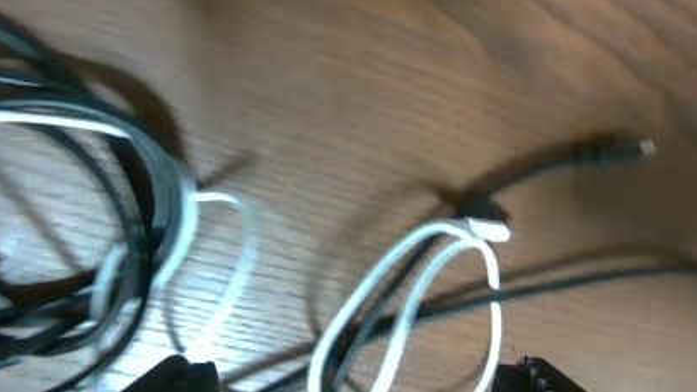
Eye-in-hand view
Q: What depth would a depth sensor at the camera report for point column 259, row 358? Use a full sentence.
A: The distance between the lens and point column 259, row 358 is 19.5 cm.
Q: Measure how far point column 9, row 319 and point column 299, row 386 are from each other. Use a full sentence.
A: Between point column 9, row 319 and point column 299, row 386, the distance is 9.6 cm.
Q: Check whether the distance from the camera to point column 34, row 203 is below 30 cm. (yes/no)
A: Yes.
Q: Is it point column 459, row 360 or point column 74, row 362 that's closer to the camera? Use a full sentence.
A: Comparing point column 459, row 360 with point column 74, row 362, the nearer to the camera is point column 74, row 362.
